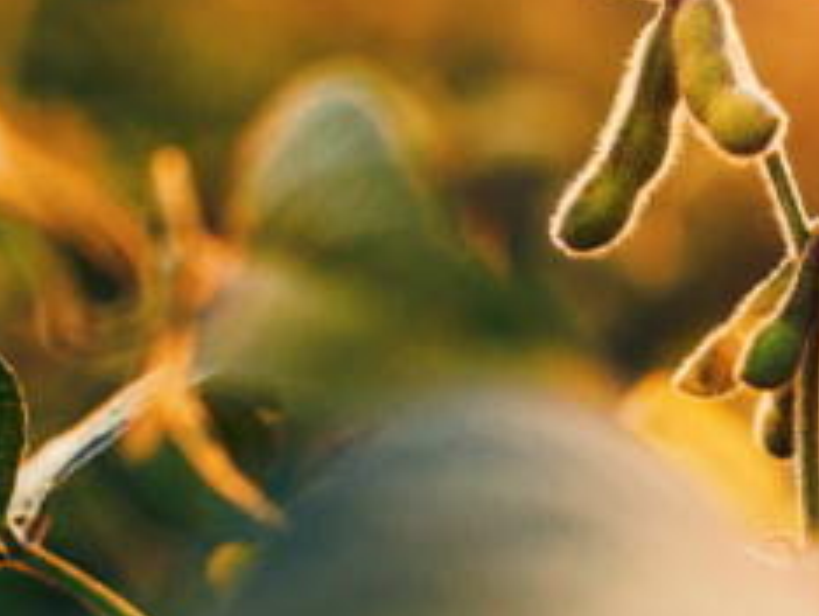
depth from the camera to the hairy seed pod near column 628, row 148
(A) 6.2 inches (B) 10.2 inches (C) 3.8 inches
(B)
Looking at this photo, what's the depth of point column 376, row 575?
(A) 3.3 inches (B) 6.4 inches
(B)
